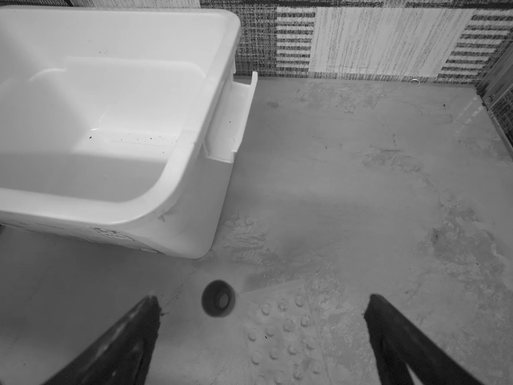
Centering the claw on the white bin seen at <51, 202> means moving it 12.1 centimetres to the left and 2.0 centimetres up.
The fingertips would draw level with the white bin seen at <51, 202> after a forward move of 5.1 centimetres.
